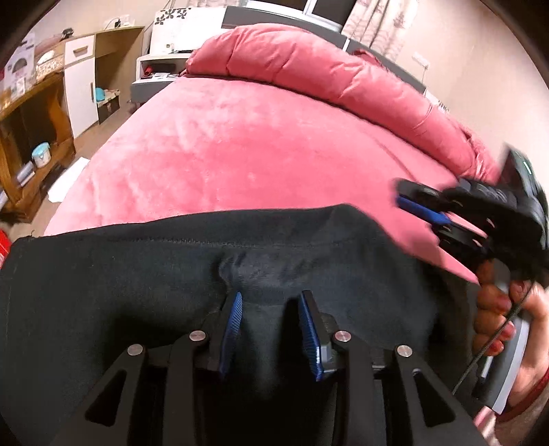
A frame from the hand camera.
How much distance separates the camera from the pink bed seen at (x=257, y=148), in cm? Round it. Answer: 24 cm
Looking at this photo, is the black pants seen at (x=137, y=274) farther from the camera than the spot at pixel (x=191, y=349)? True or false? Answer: true
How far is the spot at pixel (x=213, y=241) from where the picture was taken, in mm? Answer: 128 mm
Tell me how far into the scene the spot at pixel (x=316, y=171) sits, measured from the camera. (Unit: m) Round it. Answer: 0.24 m
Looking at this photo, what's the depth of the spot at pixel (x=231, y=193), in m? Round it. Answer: 0.18 m
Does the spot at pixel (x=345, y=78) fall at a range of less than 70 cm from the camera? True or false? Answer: true
